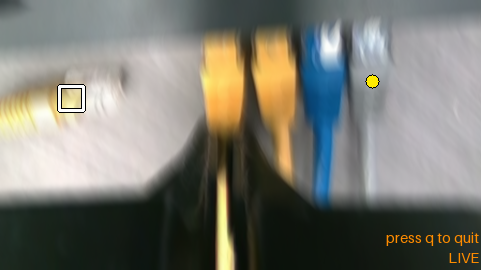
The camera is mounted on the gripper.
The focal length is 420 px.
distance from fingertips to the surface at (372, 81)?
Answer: The gap from the gripper tips to the surface at (372, 81) is around 5.2 cm.
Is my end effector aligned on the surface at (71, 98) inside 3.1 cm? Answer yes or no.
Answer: No.
